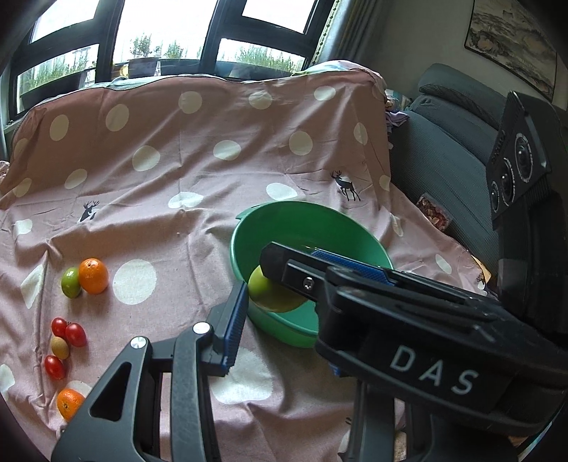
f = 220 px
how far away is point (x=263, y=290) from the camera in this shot 0.11 metres.
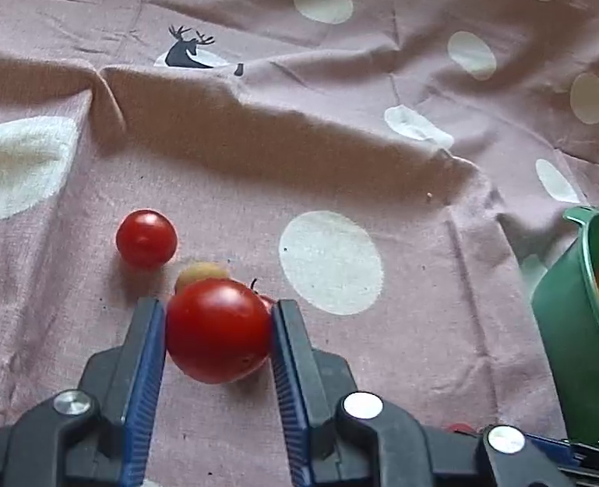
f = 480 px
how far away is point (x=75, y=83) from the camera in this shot 0.23 metres.
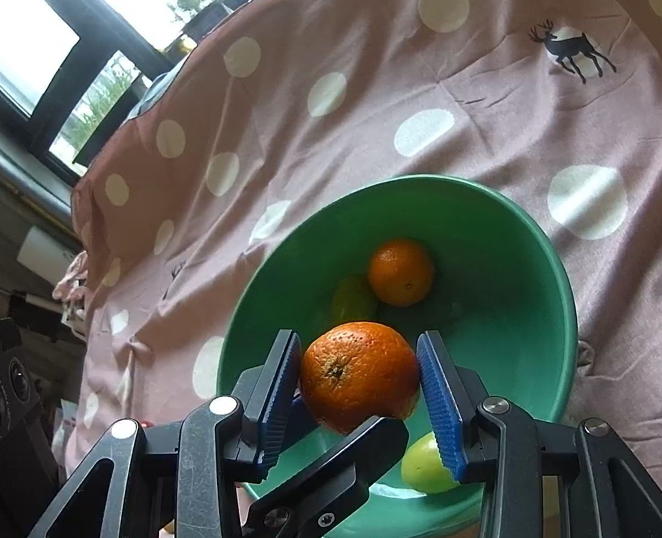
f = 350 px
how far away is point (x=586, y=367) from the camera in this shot 0.15 metres.
